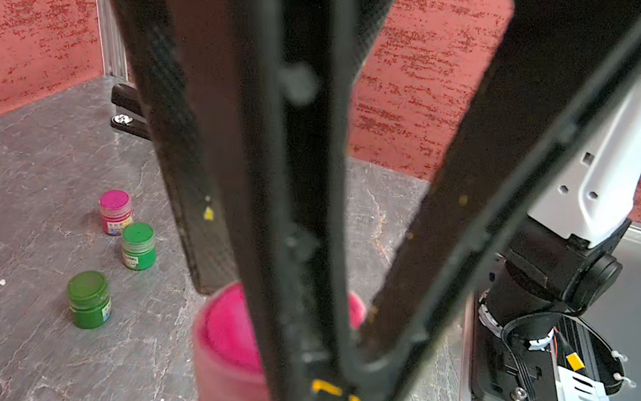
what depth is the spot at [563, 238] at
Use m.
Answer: 0.324 metres
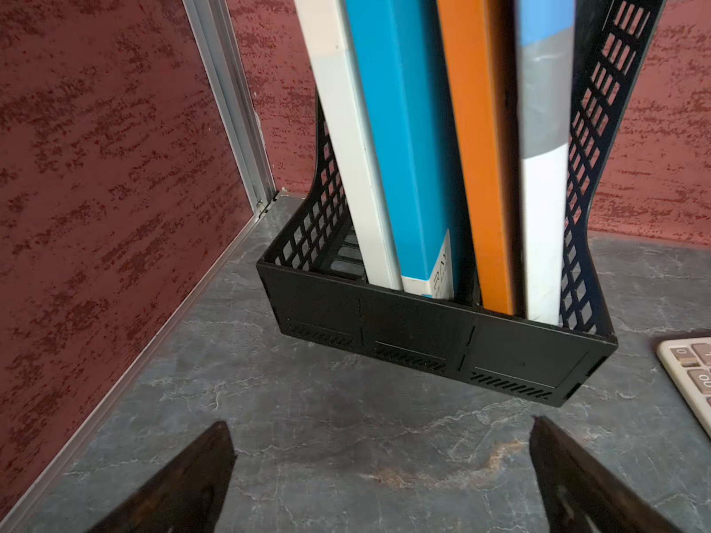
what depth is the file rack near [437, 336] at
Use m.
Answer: 0.221 metres
